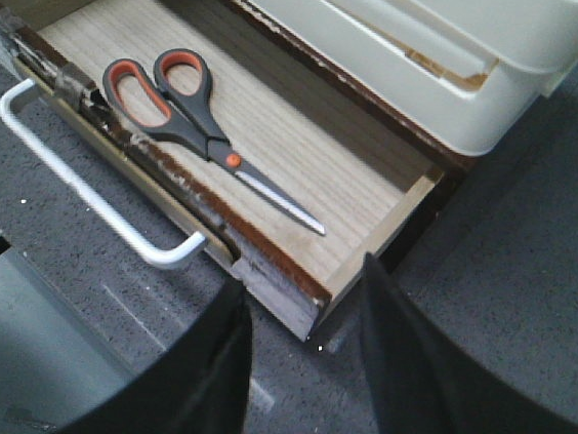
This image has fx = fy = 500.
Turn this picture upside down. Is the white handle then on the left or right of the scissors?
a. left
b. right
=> b. right
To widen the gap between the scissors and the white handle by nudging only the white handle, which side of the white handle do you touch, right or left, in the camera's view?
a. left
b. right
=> b. right
